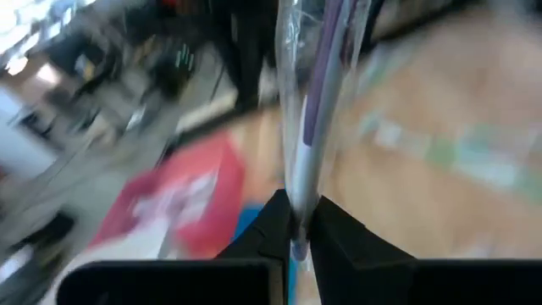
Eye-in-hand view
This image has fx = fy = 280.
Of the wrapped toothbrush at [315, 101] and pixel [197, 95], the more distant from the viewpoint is pixel [197, 95].
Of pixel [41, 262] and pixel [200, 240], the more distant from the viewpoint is pixel [41, 262].
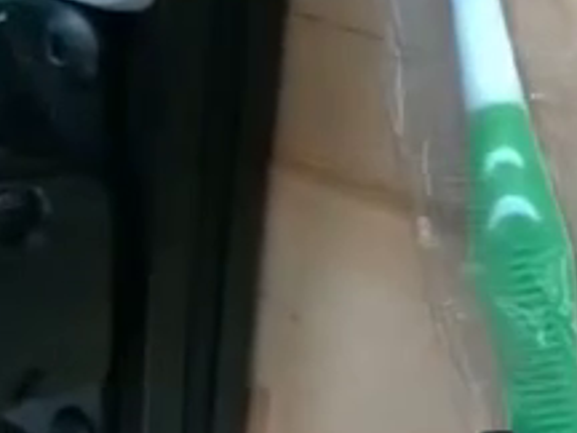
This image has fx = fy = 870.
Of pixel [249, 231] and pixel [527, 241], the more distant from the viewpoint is pixel [249, 231].
